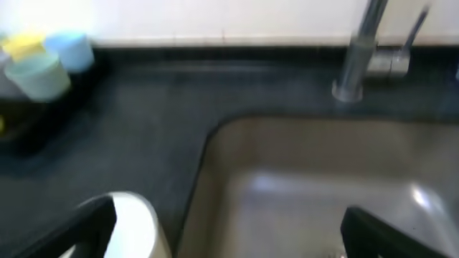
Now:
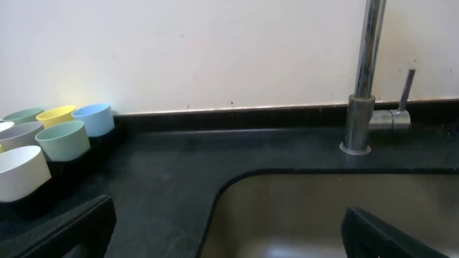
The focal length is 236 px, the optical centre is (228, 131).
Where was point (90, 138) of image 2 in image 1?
[68, 73]
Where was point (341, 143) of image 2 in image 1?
[334, 87]
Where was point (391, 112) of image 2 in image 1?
[391, 59]
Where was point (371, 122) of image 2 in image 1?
[368, 68]
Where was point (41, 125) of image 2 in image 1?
[9, 56]
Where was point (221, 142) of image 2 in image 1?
[212, 80]
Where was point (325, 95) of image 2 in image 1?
[325, 31]
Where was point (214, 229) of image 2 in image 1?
[205, 171]
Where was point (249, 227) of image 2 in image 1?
[237, 167]
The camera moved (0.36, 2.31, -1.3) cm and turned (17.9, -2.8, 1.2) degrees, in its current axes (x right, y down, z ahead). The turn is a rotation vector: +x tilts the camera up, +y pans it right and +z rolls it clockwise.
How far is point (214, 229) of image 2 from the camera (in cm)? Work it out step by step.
In image 1: (205, 171)
Lens distortion: small
Without the rotation = (205, 171) rotated by (-17.9, 2.8, -1.2) degrees = (217, 254)
Shift in y = 254 - 229 = 25 px
Pixels from centre = 254 - 131 = 123 px
Depth = (focal length × move down - pixels from centre × move ahead) / shift = (236 × 2.31 - 123 × (-1.3)) / 25 = (545.16 - (-159.9)) / 25 = 705.06 / 25 = 28.2 cm
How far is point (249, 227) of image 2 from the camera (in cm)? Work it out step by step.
In image 1: (237, 167)
Lens distortion: small
Without the rotation = (237, 167) rotated by (-17.9, 2.8, -1.2) degrees = (252, 249)
Shift in y = 249 - 227 = 22 px
Pixels from centre = 249 - 131 = 118 px
Depth = (focal length × move down - pixels from centre × move ahead) / shift = (236 × 2.31 - 118 × (-1.3)) / 22 = (545.16 - (-153.4)) / 22 = 698.56 / 22 = 31.8 cm
